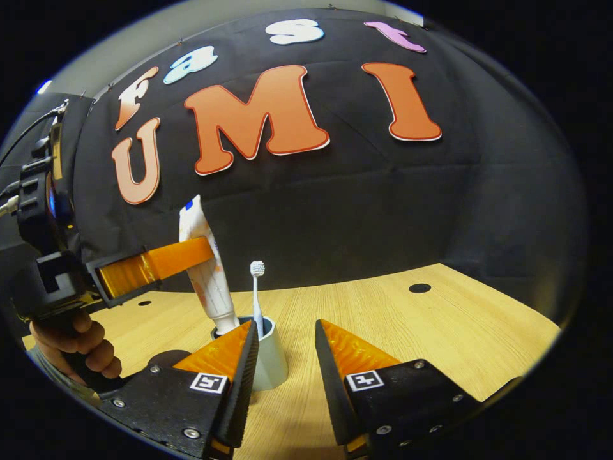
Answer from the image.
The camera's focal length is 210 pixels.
How far does the cup at 269,365 lie from the point of view of this shot? I need it in cm. Number only.
16.3
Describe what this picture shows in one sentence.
A fisheye view shows gripper jaws near a cup holding a toothbrush and a white tube on a wooden table, while a person's hand holds another gripper at the left and letters spelling "Fast UMI" hang on a dark backdrop.
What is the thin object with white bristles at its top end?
A toothbrush
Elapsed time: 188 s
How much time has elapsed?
The elapsed time is 188 seconds.
please estimate depth for the spot at 384,317
I need it in cm. Number only.
28.4
Kindly provide the distance between the cup at 269,365 and the spot at 237,354. I need it in cm. Number only.
10.5
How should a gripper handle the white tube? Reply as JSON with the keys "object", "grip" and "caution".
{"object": "white tube", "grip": "hold it gently across its sides", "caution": "avoid squeezing hard, as the contents could be forced out"}
